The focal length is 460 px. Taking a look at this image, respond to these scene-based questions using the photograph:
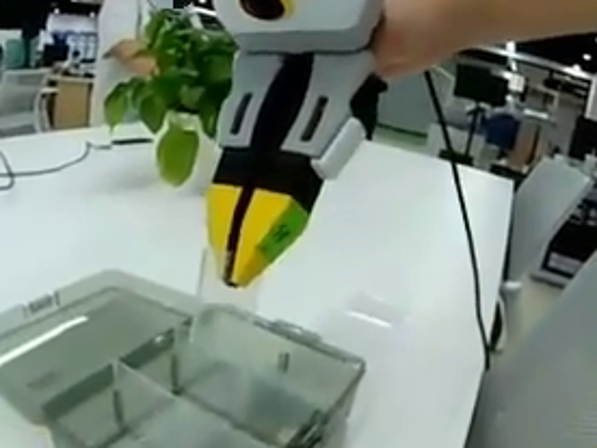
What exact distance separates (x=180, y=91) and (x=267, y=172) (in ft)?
1.749

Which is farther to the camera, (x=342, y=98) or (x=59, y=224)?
(x=59, y=224)

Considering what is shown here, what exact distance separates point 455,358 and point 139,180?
61.8 centimetres

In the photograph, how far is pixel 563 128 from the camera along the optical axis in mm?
5401

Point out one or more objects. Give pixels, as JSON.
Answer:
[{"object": "thin clear divider", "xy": [219, 299]}]

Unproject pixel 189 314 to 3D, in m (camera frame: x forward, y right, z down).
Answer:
(0.334, -0.083, 0.068)

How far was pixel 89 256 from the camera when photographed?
46.0 centimetres

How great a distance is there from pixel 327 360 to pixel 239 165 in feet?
0.457

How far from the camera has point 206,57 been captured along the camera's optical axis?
699 mm

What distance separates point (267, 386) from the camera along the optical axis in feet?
1.001

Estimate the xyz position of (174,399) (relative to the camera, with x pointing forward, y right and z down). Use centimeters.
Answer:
(21.0, -6.3, 8.7)

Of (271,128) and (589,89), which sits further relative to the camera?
(589,89)

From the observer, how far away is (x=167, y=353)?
0.910 ft

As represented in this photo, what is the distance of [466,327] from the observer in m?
0.445

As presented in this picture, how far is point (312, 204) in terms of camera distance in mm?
218

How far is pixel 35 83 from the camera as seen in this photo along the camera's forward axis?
2634 mm

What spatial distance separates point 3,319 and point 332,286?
33.0cm
